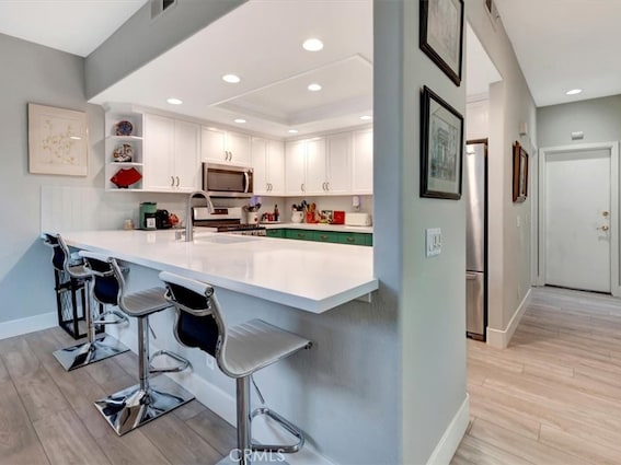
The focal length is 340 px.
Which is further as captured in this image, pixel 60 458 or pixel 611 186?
pixel 611 186

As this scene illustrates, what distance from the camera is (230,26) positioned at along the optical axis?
211 centimetres

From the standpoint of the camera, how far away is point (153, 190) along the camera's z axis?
387 centimetres

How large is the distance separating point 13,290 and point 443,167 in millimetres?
3966

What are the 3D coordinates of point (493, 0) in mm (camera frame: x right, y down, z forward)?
(1351, -1714, 2523)

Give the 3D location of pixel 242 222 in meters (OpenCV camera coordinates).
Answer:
(-1.00, -0.15, 5.13)

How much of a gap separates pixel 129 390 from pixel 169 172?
249 cm

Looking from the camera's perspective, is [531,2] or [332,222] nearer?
[531,2]

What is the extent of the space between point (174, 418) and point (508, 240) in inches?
120

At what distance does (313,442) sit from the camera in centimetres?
154

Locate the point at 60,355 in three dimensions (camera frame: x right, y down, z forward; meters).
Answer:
(-2.03, 1.00, 2.84)

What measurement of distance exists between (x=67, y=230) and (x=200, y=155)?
163cm

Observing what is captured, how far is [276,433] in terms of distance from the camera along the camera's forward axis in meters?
1.68

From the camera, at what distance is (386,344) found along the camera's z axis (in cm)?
127

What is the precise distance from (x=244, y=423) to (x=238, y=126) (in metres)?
3.94

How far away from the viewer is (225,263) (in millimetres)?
1649

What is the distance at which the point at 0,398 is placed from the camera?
7.31ft

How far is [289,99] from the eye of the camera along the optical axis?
3.87m

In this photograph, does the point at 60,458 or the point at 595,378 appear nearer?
the point at 60,458

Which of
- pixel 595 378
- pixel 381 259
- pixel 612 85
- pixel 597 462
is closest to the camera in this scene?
pixel 381 259

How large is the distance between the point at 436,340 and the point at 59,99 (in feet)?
13.4

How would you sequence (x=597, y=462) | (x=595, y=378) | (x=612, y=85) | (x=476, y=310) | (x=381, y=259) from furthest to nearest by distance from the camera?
(x=612, y=85) → (x=476, y=310) → (x=595, y=378) → (x=597, y=462) → (x=381, y=259)

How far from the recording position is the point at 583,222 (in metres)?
4.98
